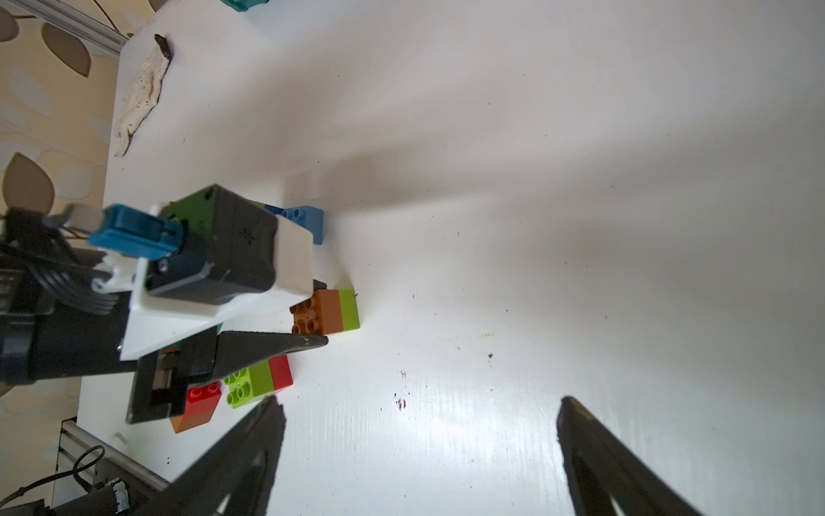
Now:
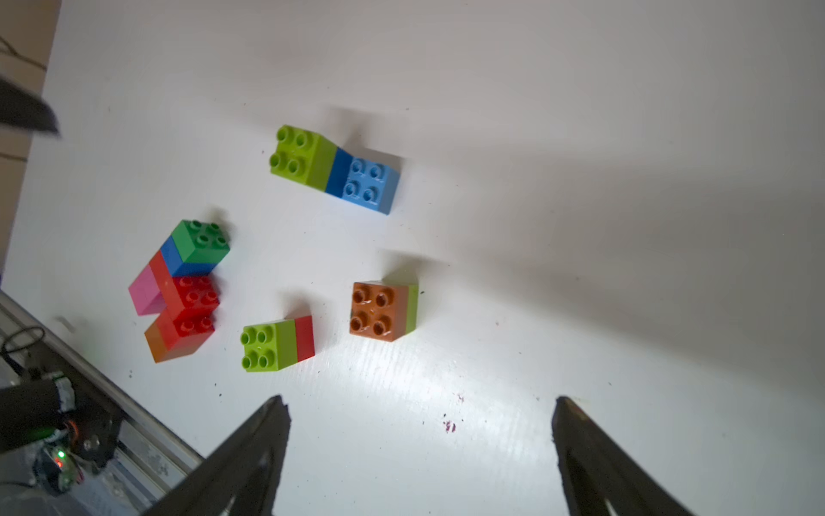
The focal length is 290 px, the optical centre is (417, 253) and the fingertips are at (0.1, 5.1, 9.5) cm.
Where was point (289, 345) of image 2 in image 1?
[263, 377]
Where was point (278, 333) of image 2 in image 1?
[251, 368]
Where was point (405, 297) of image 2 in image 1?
[335, 298]
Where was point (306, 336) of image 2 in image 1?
[282, 371]
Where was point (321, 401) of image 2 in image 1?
[304, 423]
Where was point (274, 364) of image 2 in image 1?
[250, 393]
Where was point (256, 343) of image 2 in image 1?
[236, 381]
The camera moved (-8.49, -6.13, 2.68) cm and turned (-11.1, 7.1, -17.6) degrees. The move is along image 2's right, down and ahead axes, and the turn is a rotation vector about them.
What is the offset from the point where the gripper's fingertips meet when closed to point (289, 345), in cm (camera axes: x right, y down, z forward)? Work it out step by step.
Same point in image 1: (263, 377)
Lens distortion: small
Corrected for the turn = (263, 377) rotated by (11.1, -7.1, 17.6) degrees = (199, 265)
Shift in x = 199 - 289 = -90 px
Pixels from centre = 199 - 417 = -218 px
Depth = (focal length * move right - pixels from centre * move ahead) / shift = (290 * (-8.49) - (-218) * 2.68) / (-90) = (-2462.1 - (-584.24)) / (-90) = -1877.86 / (-90) = 20.9 cm
Right of the camera: about -9.3 cm
Down from the camera: about 6.2 cm
Offset = (right, down, depth) - fingertips = (-9.3, 6.2, 20.9) - (0.1, 5.1, 9.5) = (-9.4, 1.1, 11.4) cm
If I closed now, would that point be between the fingertips? no
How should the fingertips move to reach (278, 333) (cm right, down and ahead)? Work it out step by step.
Same point in image 1: (251, 368)
Lens distortion: small
Corrected for the turn = (251, 368) rotated by (11.1, -7.1, 17.6) degrees = (187, 252)
Shift in x = 187 - 278 = -91 px
Pixels from centre = 187 - 417 = -230 px
Depth = (focal length * move right - pixels from centre * move ahead) / shift = (290 * (-8.49) - (-230) * 2.68) / (-91) = (-2462.1 - (-616.4)) / (-91) = -1845.7 / (-91) = 20.3 cm
Right of the camera: about -9.7 cm
Down from the camera: about 5.2 cm
Offset = (right, down, depth) - fingertips = (-9.7, 5.2, 20.3) - (0.1, 5.1, 9.5) = (-9.8, 0.1, 10.8) cm
If I closed now, would that point be between the fingertips? no
